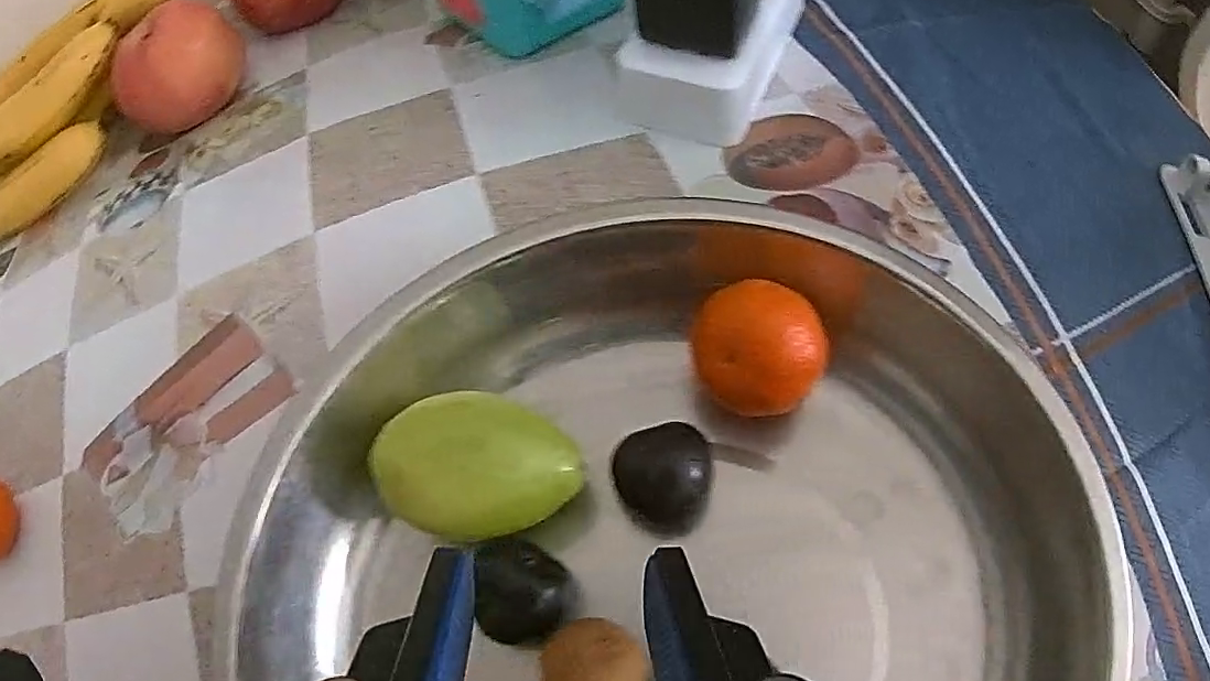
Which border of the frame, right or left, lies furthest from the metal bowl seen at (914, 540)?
left
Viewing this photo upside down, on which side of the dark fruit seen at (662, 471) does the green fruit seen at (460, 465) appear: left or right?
right
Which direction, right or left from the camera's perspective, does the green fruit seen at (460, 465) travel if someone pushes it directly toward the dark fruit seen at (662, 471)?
right
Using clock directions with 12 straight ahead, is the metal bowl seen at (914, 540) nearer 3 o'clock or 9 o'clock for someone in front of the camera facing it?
9 o'clock
